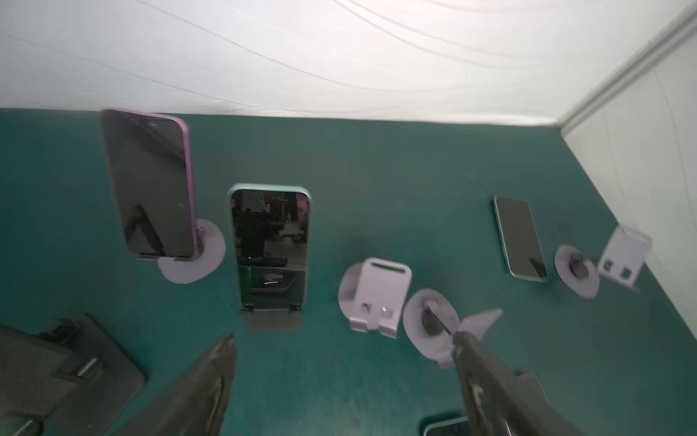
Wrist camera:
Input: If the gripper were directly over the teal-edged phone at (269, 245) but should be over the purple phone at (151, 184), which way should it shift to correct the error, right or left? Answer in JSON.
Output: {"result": "left"}
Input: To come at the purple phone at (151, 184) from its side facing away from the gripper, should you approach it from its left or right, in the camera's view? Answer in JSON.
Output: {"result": "left"}
